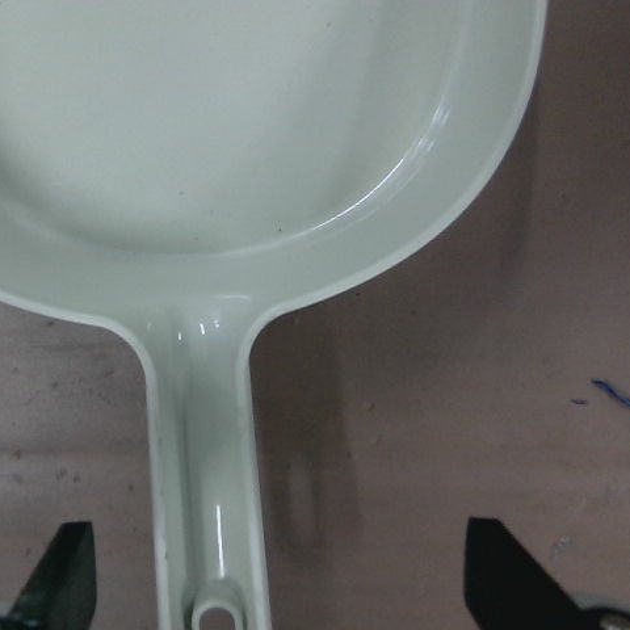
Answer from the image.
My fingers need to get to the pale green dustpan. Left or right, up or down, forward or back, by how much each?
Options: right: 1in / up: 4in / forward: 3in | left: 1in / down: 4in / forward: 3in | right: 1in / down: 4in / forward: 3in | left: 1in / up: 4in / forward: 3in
left: 1in / up: 4in / forward: 3in
